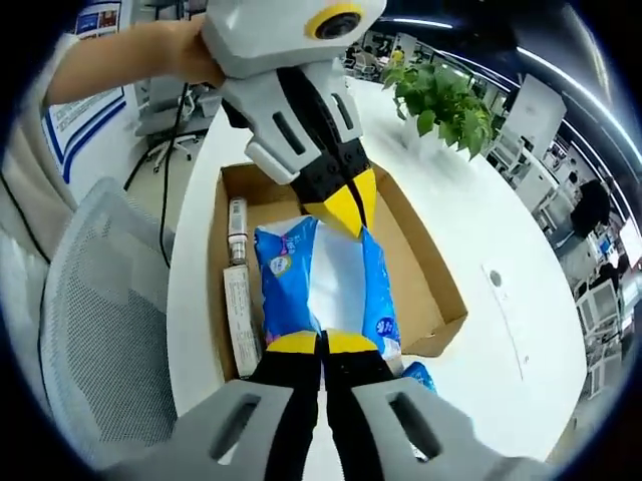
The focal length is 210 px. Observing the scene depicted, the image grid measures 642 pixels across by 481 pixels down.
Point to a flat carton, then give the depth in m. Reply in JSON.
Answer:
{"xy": [242, 322], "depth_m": 0.183}

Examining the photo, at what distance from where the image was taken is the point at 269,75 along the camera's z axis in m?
0.084

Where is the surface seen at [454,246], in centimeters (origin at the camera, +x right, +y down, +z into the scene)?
(27.4, 1.9, 37.3)

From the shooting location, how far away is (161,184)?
4.621 ft

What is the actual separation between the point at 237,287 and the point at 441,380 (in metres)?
0.303

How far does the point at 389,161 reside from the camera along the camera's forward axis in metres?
0.520

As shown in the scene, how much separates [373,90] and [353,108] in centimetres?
137.6

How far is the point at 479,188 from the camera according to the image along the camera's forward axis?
551 mm

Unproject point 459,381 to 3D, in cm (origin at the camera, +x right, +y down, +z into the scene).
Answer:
(20.9, 21.9, 21.1)

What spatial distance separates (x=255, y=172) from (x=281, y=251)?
208 millimetres

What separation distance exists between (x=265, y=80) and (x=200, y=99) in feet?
8.428

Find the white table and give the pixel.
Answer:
[507,241]

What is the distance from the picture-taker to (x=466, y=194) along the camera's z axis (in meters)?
0.505

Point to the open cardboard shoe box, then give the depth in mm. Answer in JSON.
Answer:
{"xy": [426, 276], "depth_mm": 301}

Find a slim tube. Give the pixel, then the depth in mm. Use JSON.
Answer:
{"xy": [237, 232], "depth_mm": 284}

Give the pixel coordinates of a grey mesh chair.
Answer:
[105, 311]

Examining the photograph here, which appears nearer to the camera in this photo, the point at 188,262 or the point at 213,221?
the point at 213,221

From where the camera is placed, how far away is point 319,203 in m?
0.120

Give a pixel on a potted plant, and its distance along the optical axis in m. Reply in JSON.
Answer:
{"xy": [441, 101], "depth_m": 0.403}

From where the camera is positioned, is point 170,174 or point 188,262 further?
point 170,174

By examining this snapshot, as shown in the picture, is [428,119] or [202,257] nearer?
[202,257]

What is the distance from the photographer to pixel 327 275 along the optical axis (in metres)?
0.145

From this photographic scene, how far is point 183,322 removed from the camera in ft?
0.727
